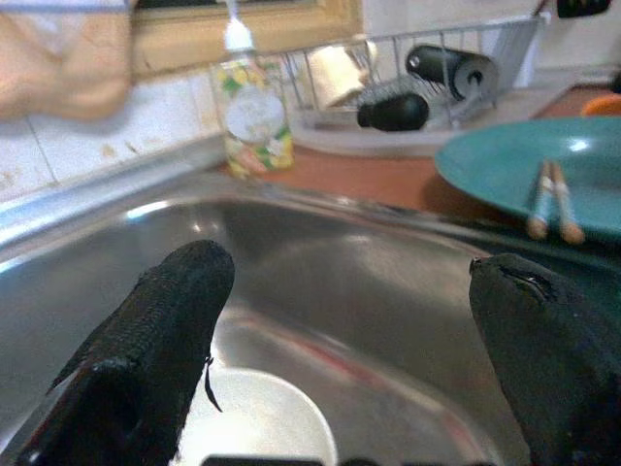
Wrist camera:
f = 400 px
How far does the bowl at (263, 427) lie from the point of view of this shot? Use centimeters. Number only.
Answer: 30.3
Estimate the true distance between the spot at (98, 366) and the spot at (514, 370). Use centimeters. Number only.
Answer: 7.5
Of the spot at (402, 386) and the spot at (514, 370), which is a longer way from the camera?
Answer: spot at (402, 386)
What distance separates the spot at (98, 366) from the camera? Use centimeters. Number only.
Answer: 5.7
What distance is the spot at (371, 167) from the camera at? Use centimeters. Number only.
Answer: 41.7
